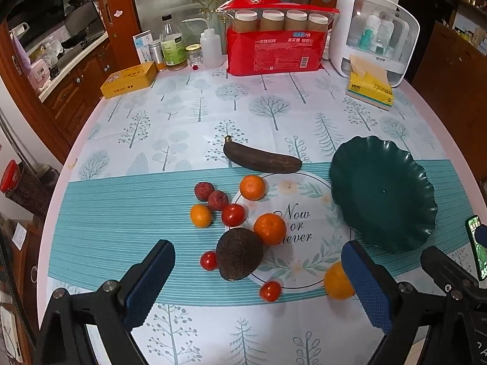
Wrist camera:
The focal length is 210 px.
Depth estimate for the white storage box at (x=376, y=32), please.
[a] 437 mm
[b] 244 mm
[a] 437 mm
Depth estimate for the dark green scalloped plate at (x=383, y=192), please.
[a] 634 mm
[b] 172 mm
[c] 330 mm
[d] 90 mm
[c] 330 mm
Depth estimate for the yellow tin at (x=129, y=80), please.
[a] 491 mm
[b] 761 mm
[a] 491 mm
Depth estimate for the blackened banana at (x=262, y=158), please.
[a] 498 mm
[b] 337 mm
[b] 337 mm
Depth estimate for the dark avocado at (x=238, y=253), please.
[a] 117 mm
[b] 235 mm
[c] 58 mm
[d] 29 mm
[b] 235 mm
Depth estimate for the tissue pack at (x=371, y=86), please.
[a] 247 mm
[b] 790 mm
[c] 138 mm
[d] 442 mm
[d] 442 mm
